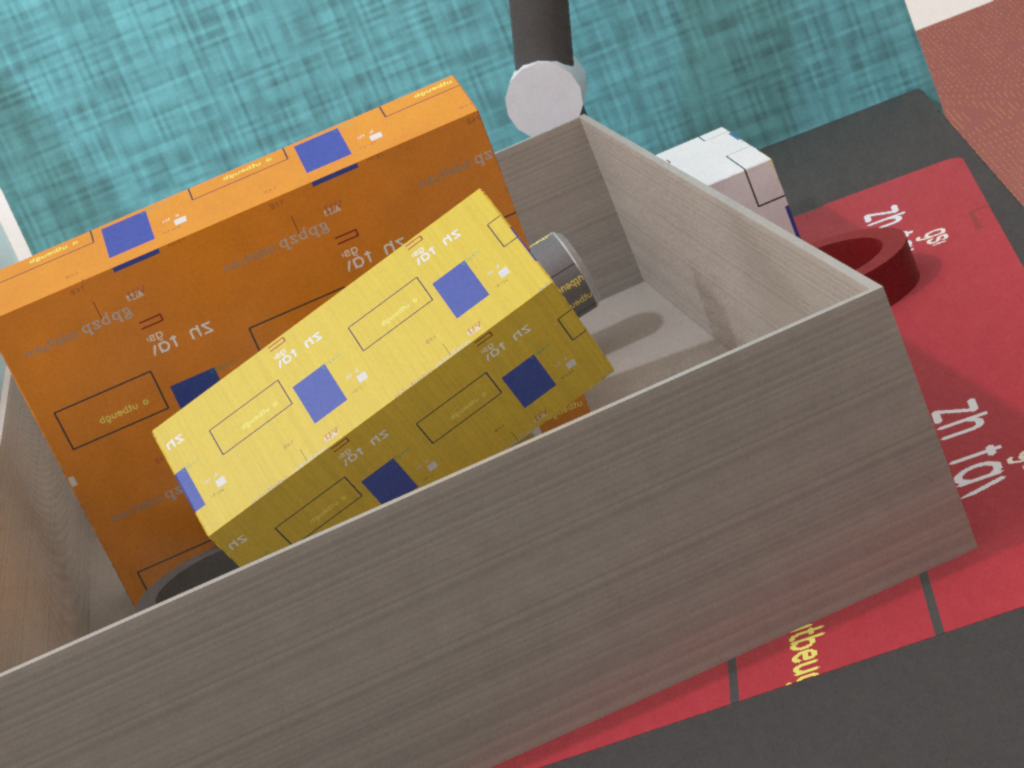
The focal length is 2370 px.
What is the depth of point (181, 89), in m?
1.776
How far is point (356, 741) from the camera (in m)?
0.954
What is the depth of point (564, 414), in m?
1.335
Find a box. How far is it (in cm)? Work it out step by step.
Location: (384, 388)
Edge pixels: (206, 531), (549, 277)
Size in pixels = sqrt((549 - 206)^2 + (531 - 277)^2) = 427 px
Physical size: about 18.5 cm
Distance from the camera = focal length * physical size / size in pixels = 2370 * 18.5 / 427 = 102.7 cm
